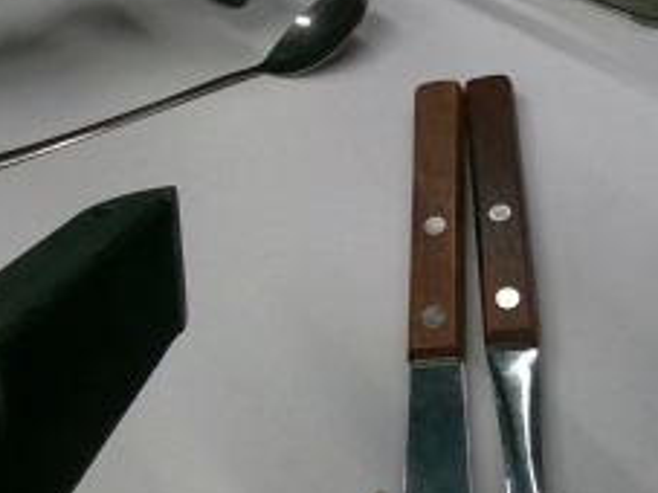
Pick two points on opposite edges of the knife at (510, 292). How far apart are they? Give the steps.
True size ≈ 1.3 cm
Edge pixels: (483, 295), (535, 291)
Size in pixels = √((535 − 483)² + (295 − 291)²) = 52 px
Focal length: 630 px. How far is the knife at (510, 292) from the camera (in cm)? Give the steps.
Distance from the camera = focal length × true size ÷ size in pixels = 630 × 1.3 ÷ 52 = 15.8 cm
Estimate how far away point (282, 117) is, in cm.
23.2
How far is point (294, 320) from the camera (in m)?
0.169
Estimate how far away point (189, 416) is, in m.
0.155
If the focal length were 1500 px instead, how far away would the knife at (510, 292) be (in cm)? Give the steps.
Distance from the camera = focal length × true size ÷ size in pixels = 1500 × 1.3 ÷ 52 = 37.5 cm
